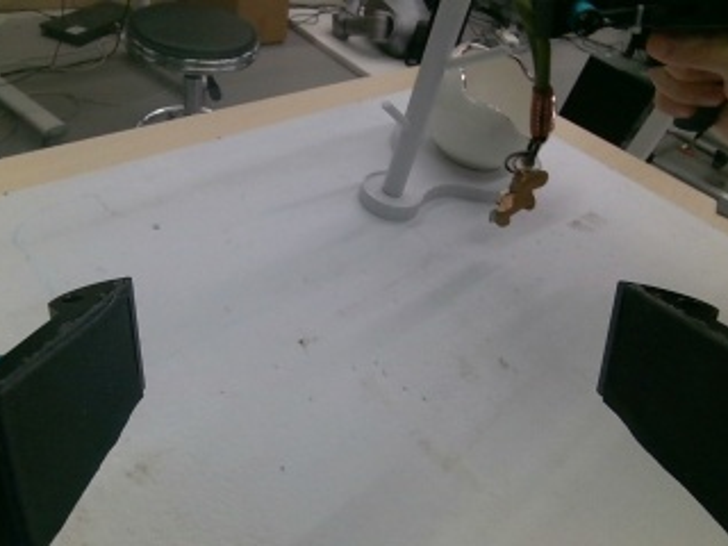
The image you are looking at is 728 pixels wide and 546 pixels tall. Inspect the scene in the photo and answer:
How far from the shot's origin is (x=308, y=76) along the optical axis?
7.216 ft

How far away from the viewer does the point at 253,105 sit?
0.563 m

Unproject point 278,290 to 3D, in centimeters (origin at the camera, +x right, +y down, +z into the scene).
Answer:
(-6.5, 1.3, 36.7)

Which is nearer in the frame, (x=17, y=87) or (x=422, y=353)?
(x=422, y=353)

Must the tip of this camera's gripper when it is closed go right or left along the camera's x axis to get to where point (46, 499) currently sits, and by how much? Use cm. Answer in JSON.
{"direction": "left", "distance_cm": 3.8}

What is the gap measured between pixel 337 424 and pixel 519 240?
0.277 meters

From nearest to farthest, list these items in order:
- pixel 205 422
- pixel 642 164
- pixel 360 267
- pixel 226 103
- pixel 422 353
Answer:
pixel 205 422 → pixel 422 353 → pixel 360 267 → pixel 642 164 → pixel 226 103

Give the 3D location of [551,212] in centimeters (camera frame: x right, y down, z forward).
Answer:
(19.5, -6.3, 53.7)

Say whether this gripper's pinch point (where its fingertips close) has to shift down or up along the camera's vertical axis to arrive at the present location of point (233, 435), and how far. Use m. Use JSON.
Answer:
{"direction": "down", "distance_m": 0.086}

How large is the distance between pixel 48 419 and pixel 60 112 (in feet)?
6.103

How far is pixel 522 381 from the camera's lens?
0.360m

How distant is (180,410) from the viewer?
28.1 cm

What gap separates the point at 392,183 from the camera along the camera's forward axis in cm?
45.9

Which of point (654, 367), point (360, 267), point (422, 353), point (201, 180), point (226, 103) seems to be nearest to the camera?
point (654, 367)

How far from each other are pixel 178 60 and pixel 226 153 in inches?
29.14

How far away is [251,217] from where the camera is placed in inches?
16.53

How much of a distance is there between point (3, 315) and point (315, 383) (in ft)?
0.671

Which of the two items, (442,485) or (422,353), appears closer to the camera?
(442,485)

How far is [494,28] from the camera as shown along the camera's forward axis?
10.869 feet

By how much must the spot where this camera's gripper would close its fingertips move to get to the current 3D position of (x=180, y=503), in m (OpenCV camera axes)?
(-0.094, 0.112, 0.132)

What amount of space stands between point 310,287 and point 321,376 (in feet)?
0.260

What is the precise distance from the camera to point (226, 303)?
34.6 cm

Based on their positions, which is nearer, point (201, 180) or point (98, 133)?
point (201, 180)

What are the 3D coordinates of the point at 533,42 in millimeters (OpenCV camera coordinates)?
(105, -145, 319)

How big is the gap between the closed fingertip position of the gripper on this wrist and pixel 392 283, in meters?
0.289

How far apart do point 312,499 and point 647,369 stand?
219 mm

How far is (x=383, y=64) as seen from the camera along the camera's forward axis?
2.370m
